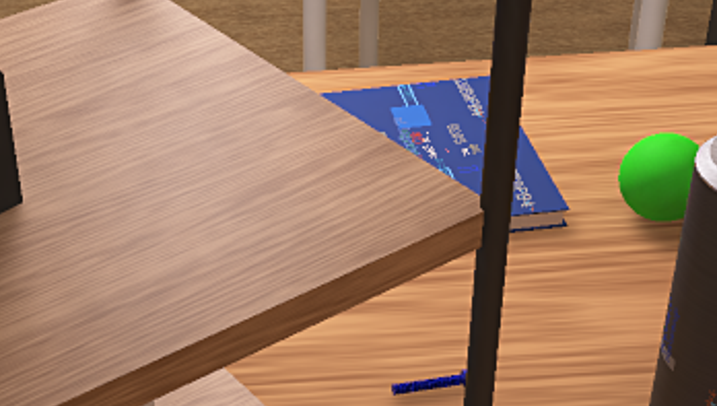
The ball at (658, 176) — depth (millimeters)?
696
Estimate depth: the surface at (200, 71). [millimeters]
484
Is it more than 1000 mm from the camera to the surface at (250, 211)? Reply YES or NO.
NO
What is the depth value of the surface at (693, 217) (millimeters)?
524
I want to know how far the surface at (460, 384) is from the camera. [millimeters]
613
Range to the surface at (503, 44) (millimeters)?
384
How far is the surface at (429, 139) from me, looking through this camera (millimeters)?
767
What's the range from the camera to the surface at (293, 345) (millimeters)?
638
